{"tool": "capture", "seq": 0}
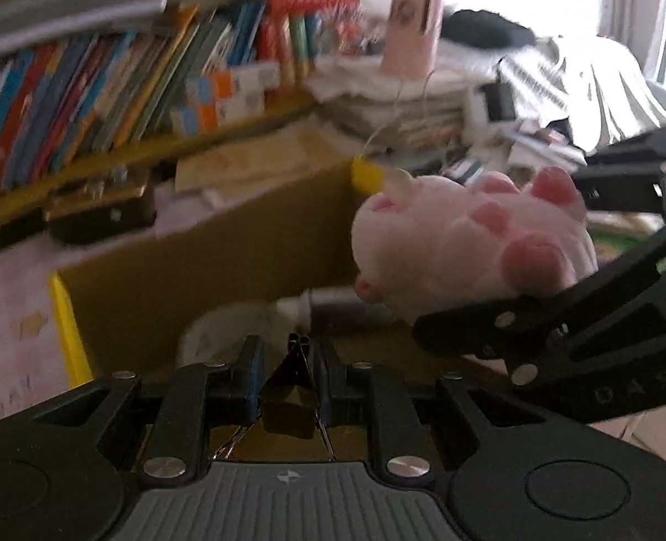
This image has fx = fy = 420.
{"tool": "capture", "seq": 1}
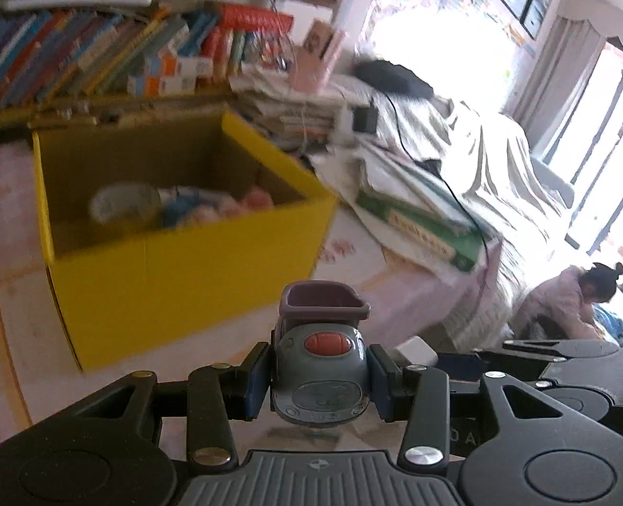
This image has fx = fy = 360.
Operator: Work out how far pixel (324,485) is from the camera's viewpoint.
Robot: Approx. 5.2 cm.
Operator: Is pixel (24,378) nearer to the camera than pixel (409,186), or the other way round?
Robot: Pixel (24,378).
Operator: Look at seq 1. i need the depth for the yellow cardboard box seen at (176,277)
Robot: Approx. 24.2 cm.
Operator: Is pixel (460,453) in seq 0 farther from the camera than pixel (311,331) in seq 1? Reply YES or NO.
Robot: NO.
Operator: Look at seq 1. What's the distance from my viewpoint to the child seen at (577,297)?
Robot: Approx. 128.3 cm.
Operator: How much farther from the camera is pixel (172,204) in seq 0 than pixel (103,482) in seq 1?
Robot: 44.8 cm.
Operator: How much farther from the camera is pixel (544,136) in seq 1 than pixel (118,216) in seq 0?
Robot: 253.8 cm.
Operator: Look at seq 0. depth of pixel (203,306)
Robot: Approx. 29.1 cm.
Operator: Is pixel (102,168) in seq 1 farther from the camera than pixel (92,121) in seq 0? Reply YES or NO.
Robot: NO.
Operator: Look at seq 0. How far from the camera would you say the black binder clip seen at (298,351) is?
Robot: Approx. 13.3 cm.
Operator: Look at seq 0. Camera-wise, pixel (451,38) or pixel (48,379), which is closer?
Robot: Pixel (48,379).
